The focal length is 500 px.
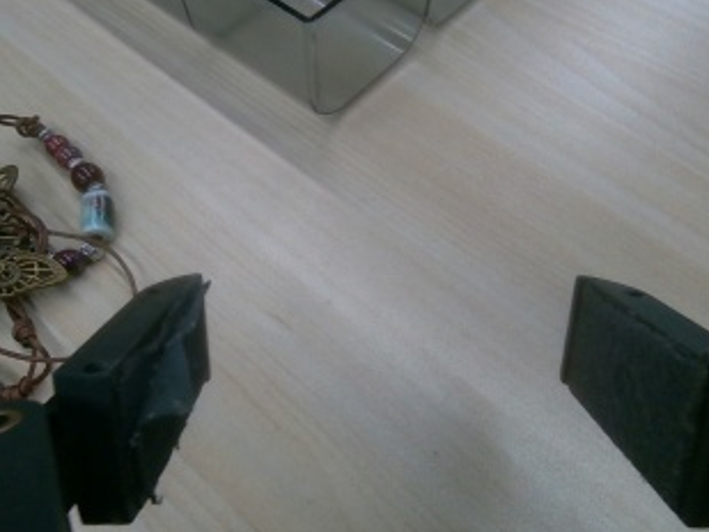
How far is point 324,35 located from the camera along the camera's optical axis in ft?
0.455

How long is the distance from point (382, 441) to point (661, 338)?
76 mm

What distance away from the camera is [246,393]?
5.24 inches

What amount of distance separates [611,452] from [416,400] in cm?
5.1

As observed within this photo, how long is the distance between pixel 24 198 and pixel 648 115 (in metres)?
0.213

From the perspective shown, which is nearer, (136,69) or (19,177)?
(19,177)

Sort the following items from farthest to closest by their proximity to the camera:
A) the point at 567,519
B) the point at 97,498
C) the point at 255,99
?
the point at 255,99, the point at 567,519, the point at 97,498

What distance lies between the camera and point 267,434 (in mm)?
129

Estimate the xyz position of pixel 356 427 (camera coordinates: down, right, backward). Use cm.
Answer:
(4.2, 0.0, -13.0)

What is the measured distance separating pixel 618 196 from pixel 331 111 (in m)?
0.098

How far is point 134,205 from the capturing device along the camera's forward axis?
0.158 m

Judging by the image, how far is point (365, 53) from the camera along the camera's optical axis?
0.607ft

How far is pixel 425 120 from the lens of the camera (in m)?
0.173

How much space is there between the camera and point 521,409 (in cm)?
13.2

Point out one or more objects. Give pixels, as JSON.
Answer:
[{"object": "clear plastic compartment box", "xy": [317, 33]}]

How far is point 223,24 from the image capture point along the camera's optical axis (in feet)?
0.606

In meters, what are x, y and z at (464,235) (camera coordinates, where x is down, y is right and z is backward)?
(-0.010, 0.034, -0.154)

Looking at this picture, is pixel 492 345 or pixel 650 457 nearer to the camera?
pixel 650 457
